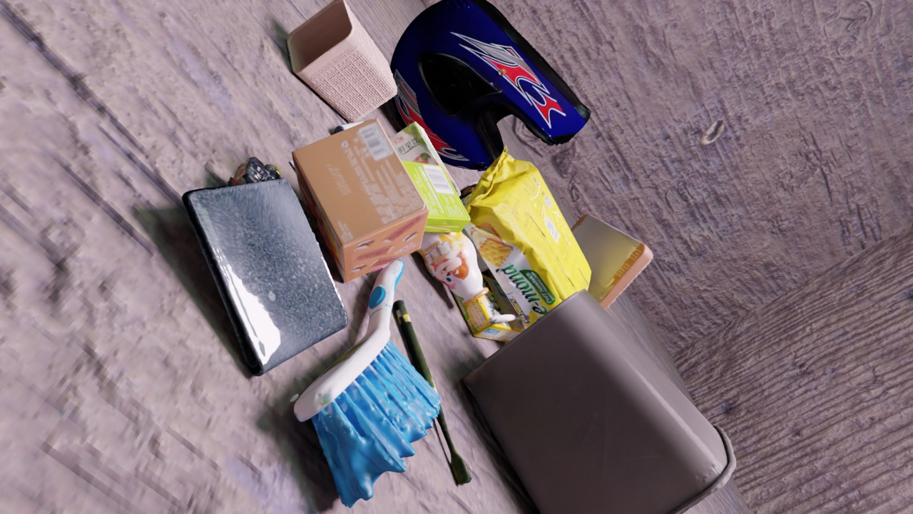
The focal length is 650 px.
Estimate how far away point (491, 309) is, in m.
0.857
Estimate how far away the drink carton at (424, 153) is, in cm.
94.7
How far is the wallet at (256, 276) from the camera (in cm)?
43.6
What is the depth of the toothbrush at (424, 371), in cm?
60.0
